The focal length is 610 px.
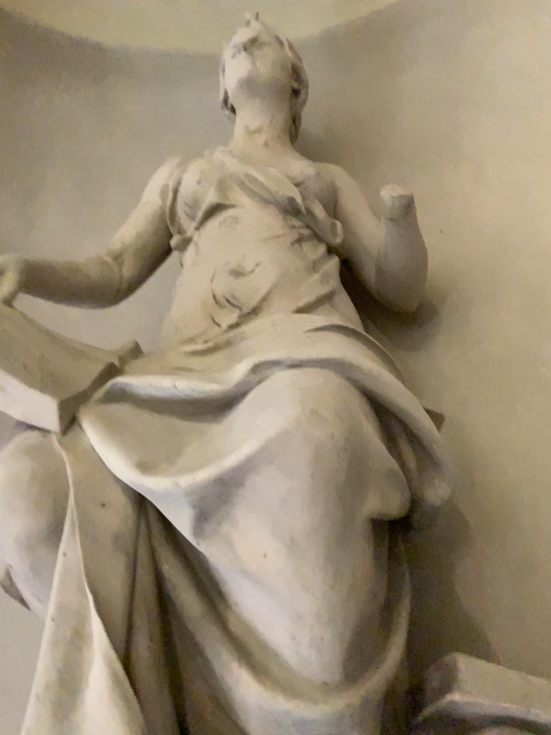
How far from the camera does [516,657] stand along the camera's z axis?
6.23 feet

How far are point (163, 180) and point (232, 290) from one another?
2.38 ft

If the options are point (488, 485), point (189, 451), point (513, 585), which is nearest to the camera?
point (189, 451)

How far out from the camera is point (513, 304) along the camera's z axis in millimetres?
2262

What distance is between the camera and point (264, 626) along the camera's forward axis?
1.18m

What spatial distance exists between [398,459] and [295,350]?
348mm

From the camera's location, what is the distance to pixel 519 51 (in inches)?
101

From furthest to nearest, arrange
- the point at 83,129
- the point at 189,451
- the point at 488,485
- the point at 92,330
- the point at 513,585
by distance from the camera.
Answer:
the point at 83,129 → the point at 92,330 → the point at 488,485 → the point at 513,585 → the point at 189,451

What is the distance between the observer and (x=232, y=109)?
2.55 metres

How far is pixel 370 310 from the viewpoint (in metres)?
2.49

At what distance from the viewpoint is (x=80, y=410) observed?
141cm

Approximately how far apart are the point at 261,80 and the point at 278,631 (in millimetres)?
2066

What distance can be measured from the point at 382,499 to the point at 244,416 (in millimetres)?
340

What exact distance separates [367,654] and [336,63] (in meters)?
2.94

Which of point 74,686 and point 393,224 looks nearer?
point 74,686

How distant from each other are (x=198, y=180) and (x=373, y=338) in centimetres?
83

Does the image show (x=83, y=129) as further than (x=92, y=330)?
Yes

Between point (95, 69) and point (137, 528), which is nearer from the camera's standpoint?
point (137, 528)

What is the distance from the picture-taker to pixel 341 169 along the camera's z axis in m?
2.90

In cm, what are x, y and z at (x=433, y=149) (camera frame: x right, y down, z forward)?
(69, -95, 271)

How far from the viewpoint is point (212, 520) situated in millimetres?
1153

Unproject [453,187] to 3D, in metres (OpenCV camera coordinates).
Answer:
(0.74, -0.75, 2.58)

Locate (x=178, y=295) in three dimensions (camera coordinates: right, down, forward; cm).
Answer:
(-33, -23, 205)
